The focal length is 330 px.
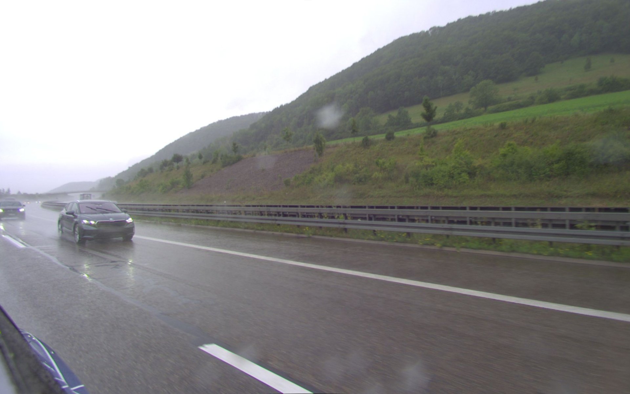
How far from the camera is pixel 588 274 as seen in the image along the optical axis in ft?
25.7

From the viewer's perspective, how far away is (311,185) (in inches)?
1945

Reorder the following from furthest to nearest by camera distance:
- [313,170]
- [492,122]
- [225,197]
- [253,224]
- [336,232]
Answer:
[225,197]
[313,170]
[492,122]
[253,224]
[336,232]

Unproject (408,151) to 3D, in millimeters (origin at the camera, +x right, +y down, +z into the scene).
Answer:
(14405, -6353, 47841)

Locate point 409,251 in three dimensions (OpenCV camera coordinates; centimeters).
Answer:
(329, 179, 1078)

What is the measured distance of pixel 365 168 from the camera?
44987mm

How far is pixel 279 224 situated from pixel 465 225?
7.73m

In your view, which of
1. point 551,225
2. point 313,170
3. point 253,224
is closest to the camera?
point 551,225

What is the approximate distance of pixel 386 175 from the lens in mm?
41082

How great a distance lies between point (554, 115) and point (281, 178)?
137 feet

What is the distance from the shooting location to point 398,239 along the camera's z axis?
11.1 m

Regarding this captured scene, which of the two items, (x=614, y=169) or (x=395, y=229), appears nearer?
(x=395, y=229)

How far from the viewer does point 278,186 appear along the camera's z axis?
57249mm

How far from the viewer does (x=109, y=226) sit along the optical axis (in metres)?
12.0

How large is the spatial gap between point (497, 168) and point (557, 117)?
1397 cm

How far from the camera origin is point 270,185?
60.1 meters

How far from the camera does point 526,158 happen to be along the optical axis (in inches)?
1178

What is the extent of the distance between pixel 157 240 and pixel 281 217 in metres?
6.30

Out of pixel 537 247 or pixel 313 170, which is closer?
pixel 537 247

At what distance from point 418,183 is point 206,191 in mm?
53508

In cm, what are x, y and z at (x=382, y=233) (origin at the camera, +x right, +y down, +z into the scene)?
(256, 129, 1160)

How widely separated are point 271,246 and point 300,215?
7.24 feet

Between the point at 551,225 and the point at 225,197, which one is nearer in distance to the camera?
the point at 551,225
